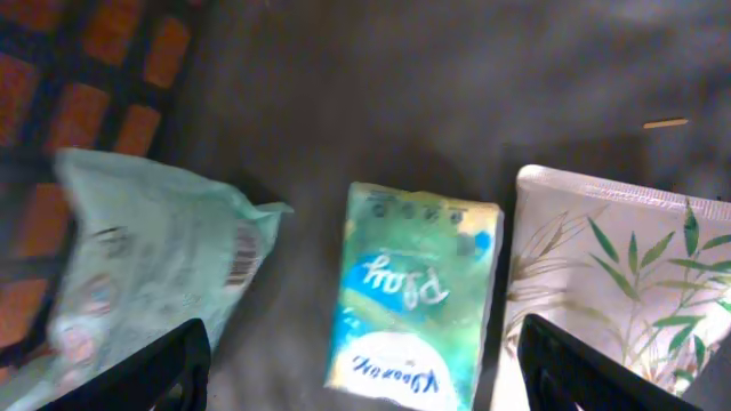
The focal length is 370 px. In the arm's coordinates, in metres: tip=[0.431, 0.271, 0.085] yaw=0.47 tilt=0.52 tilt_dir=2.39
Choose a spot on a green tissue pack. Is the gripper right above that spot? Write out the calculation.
Green tissue pack: at (417, 298)
Spot straight below the gripper: (380, 311)
Error right in the image ≈ 0.013 m
Error up in the image ≈ 0.005 m
Image right, in the arm's axes = (cos(yaw), sin(yaw)) = (cos(0.47), sin(0.47)) = (0.892, 0.453)
Image up, in the arm's axes = (-sin(yaw), cos(yaw)) = (-0.453, 0.892)
Move = error right × image right + error up × image up = 0.013 × (0.892, 0.453) + 0.005 × (-0.453, 0.892) = (0.009, 0.010) m
New position = tip + move = (0.431, 0.271) + (0.009, 0.010) = (0.440, 0.281) m
Length of the move = √(0.009² + 0.010²) = 0.013 m
Lined up (within 0.02 m)? 0.013 < 0.02, so yes
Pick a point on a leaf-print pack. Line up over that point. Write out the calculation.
Leaf-print pack: at (604, 284)
Spot straight below the gripper: (380, 311)
Error right in the image ≈ 0.070 m
Error up in the image ≈ 0.010 m
Image right, in the arm's axes = (cos(yaw), sin(yaw)) = (cos(0.47), sin(0.47)) = (0.892, 0.453)
Image up, in the arm's axes = (-sin(yaw), cos(yaw)) = (-0.453, 0.892)
Move = error right × image right + error up × image up = 0.070 × (0.892, 0.453) + 0.010 × (-0.453, 0.892) = (0.058, 0.041) m
New position = tip + move = (0.431, 0.271) + (0.058, 0.041) = (0.489, 0.312) m
Length of the move = √(0.058² + 0.041²) = 0.071 m
Lined up before moving (within 0.02 m)? 0.071 ≥ 0.02, so no
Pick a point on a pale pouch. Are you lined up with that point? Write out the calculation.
Pale pouch: at (149, 274)
Spot straight below the gripper: (380, 311)
Error right in the image ≈ -0.071 m
Error up in the image ≈ 0.012 m
Image right, in the arm's axes = (cos(yaw), sin(yaw)) = (cos(0.47), sin(0.47)) = (0.892, 0.453)
Image up, in the arm's axes = (-sin(yaw), cos(yaw)) = (-0.453, 0.892)
Move = error right × image right + error up × image up = -0.071 × (0.892, 0.453) + 0.012 × (-0.453, 0.892) = (-0.069, -0.021) m
New position = tip + move = (0.431, 0.271) + (-0.069, -0.021) = (0.362, 0.250) m
Length of the move = √((-0.069)² + (-0.021)²) = 0.072 m
Lined up (within 0.02 m)? 0.072 ≥ 0.02, so no
